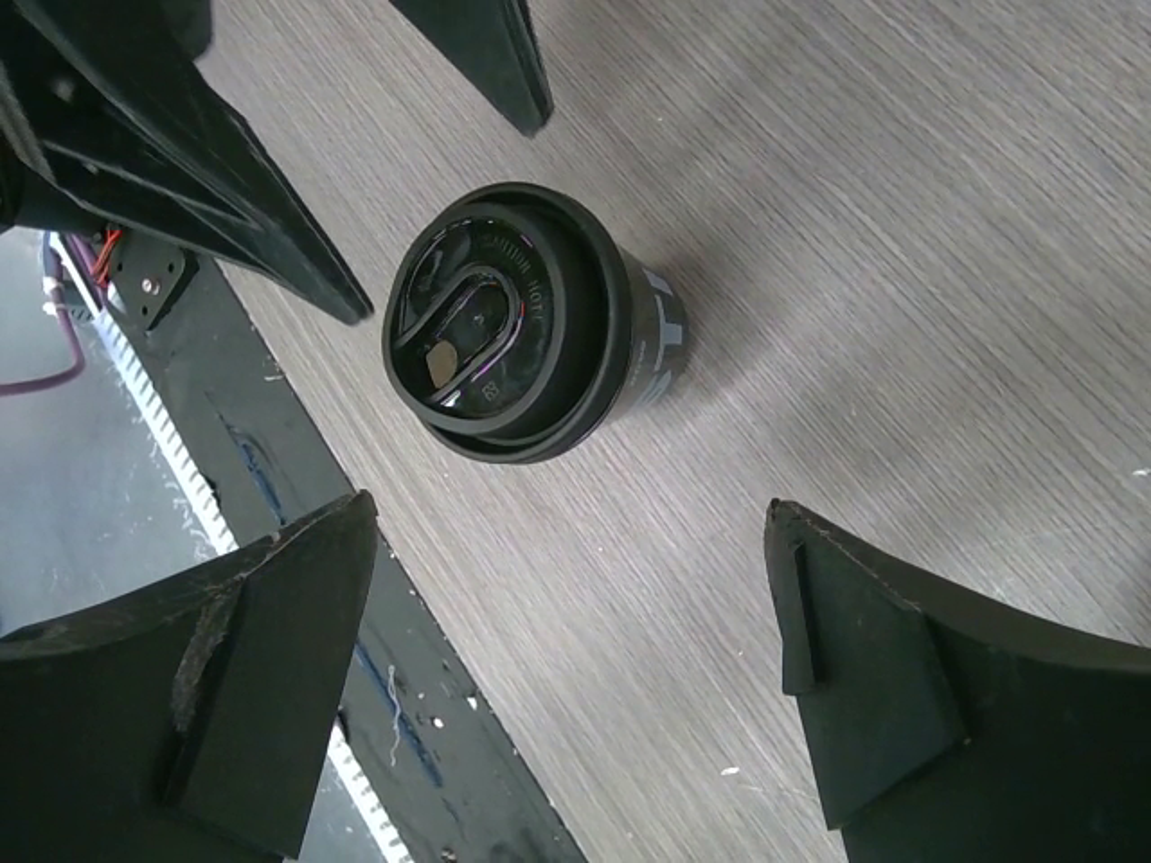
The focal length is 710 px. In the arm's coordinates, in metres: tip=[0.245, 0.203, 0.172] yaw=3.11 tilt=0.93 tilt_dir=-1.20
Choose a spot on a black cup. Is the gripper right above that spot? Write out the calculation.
Black cup: at (529, 331)
Where the gripper would land: (750, 460)
Error right in the image ≈ -0.036 m
Error up in the image ≈ 0.045 m
Image right, in the arm's axes = (cos(yaw), sin(yaw)) = (cos(3.11), sin(3.11)) = (-1.000, 0.032)
Image up, in the arm's axes = (-sin(yaw), cos(yaw)) = (-0.032, -1.000)
Move = error right × image right + error up × image up = -0.036 × (-1.000, 0.032) + 0.045 × (-0.032, -1.000) = (0.035, -0.046) m
New position = tip + move = (0.245, 0.203) + (0.035, -0.046) = (0.280, 0.157) m
Length of the move = √(0.035² + (-0.046)²) = 0.058 m
Lined up (within 0.02 m)? 0.058 ≥ 0.02, so no
